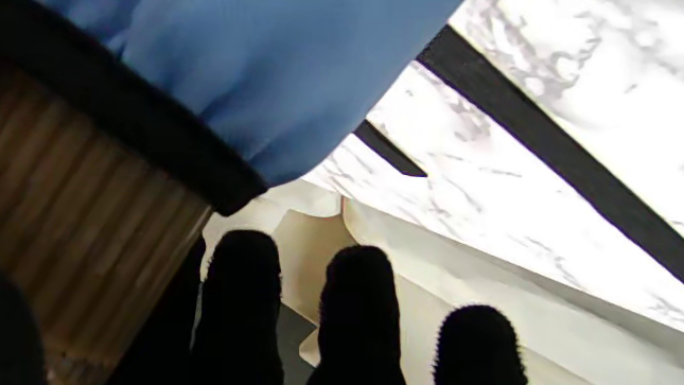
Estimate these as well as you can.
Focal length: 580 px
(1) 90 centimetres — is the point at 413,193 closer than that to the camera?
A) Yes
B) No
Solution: A
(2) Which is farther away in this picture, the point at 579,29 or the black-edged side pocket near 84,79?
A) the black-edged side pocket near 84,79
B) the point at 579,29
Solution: B
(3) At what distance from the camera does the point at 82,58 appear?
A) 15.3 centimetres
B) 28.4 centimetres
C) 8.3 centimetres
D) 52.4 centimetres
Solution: C
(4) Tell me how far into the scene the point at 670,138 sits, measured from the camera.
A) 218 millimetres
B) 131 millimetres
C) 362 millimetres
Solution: A
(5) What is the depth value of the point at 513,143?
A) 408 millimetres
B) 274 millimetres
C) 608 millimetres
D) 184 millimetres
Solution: B
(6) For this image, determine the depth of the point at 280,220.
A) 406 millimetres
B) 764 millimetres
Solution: B
